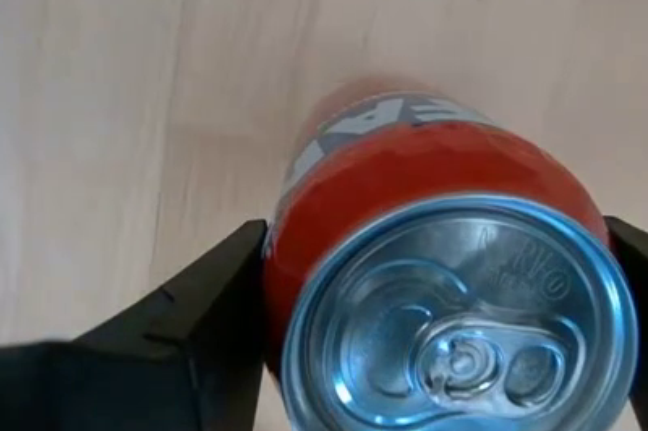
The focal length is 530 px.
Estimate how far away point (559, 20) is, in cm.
20.0
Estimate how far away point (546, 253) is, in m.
0.08
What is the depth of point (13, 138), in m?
0.19
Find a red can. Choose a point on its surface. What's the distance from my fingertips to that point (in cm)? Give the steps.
Where the fingertips would meet: at (432, 256), depth: about 10.9 cm
Red can: at (402, 153), depth: about 8.3 cm
Ahead = object depth - fingertip depth = 8.3 - 10.9 = -2.6 cm
Right of the fingertips: about -0.7 cm
Down from the fingertips: about -2.1 cm
Distance = sqrt(ahead^2 + right^2 + down^2) = sqrt((-2.6)^2 + (-0.7)^2 + (-2.1)^2) = 3.4 cm
